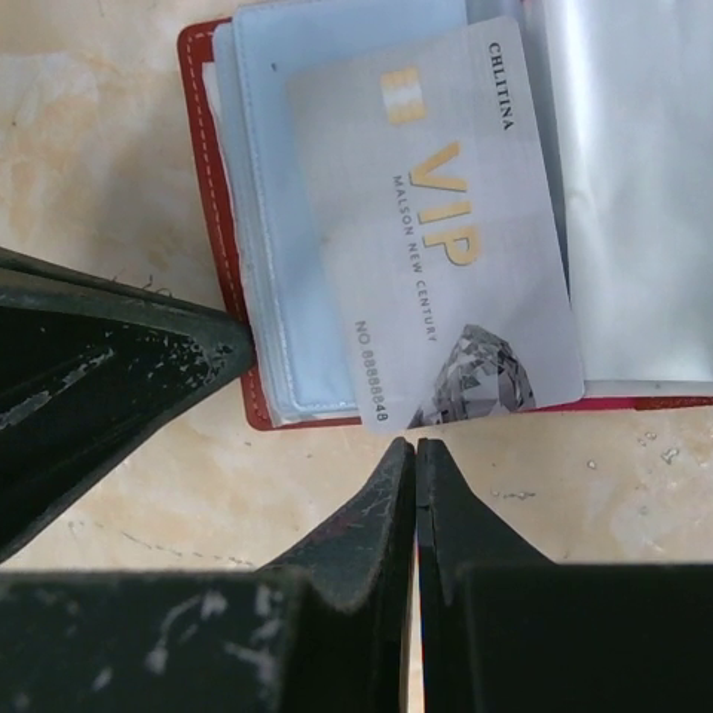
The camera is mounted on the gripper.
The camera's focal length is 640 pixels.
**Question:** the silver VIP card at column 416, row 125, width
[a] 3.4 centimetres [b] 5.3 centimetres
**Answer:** b

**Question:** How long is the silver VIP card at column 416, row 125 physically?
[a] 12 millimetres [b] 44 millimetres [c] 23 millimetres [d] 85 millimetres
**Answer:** d

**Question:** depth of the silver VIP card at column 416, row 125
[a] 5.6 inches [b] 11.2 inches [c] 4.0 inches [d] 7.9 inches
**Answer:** a

